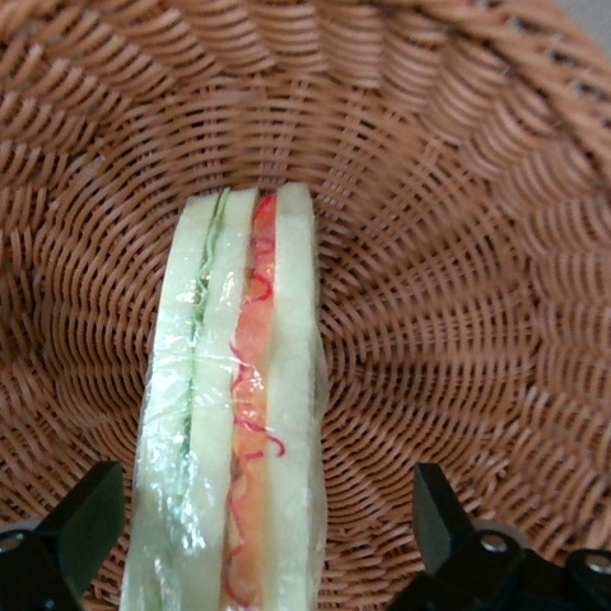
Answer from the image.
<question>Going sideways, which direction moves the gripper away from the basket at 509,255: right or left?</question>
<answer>left</answer>
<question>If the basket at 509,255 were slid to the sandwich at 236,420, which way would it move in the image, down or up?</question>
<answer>down</answer>
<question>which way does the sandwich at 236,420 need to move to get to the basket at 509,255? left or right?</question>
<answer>right</answer>
